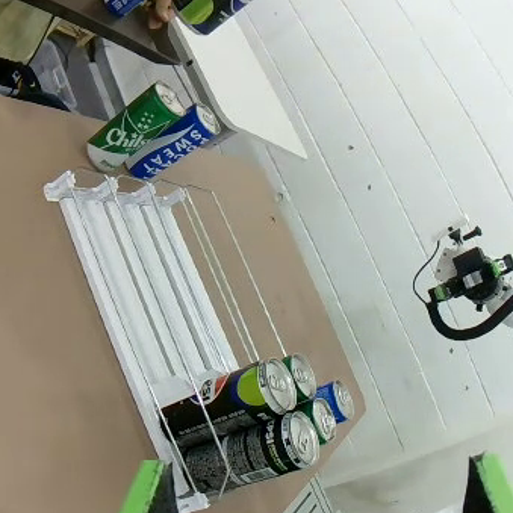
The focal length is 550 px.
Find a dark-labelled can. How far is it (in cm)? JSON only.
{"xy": [256, 395], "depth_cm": 49.2}
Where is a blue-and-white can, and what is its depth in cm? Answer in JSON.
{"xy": [198, 124], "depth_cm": 66.8}
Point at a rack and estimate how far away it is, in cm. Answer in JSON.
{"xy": [155, 304], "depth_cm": 64.0}
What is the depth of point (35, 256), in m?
0.513
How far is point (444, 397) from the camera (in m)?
1.879
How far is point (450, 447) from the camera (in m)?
1.880
